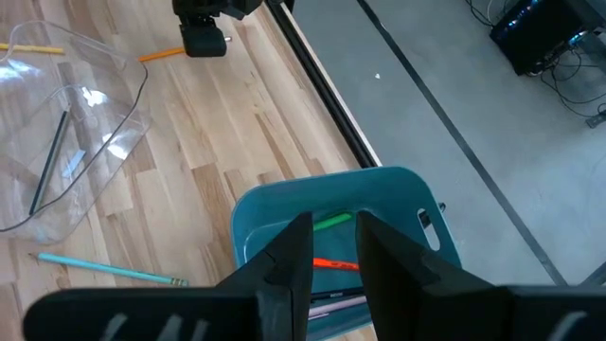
(1) Which side of the red-orange pen at pixel 323,263 would I tap, left or right as seen in the image, to move it closer to the pale teal pencil at pixel 47,257?
Solution: Right
(2) In a selfie-style mirrored version of this photo, is the pale teal pencil at pixel 47,257 on the right side?
Solution: Yes
